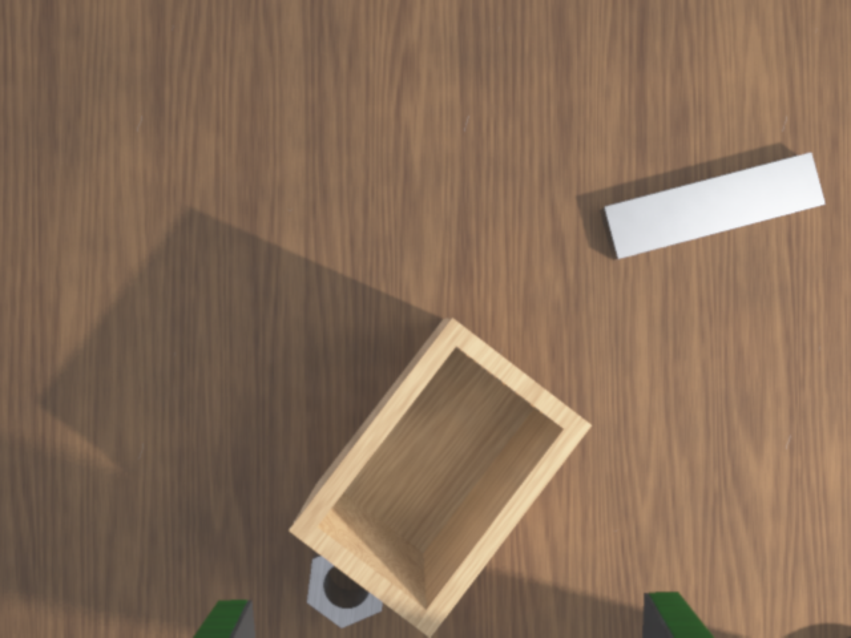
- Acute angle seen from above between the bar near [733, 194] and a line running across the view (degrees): 15
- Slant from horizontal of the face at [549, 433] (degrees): 90
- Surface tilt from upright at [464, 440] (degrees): 90
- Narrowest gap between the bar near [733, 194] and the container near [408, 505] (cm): 8.4
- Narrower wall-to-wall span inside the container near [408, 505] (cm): 5.9
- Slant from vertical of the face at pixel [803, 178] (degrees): 90
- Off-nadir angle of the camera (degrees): 1
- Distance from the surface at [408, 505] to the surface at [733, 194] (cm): 24.4
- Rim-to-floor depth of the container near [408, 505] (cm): 6.0
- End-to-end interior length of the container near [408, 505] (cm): 9.8
